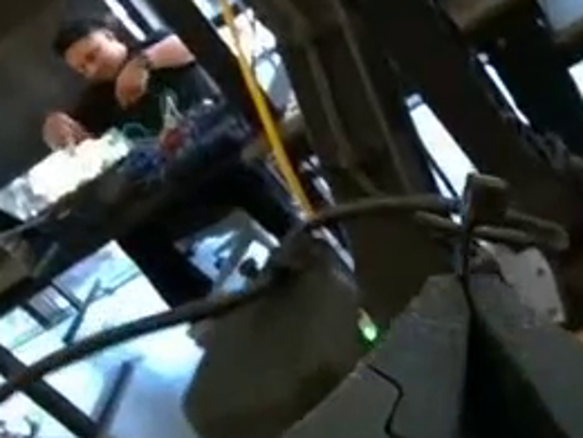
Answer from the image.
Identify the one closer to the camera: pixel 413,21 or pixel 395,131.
pixel 395,131
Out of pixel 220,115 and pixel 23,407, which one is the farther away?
pixel 23,407
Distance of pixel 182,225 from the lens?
roughly 2.47 m
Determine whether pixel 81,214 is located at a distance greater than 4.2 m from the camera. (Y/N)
N
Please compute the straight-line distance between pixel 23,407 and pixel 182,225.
roughly 1.51 m
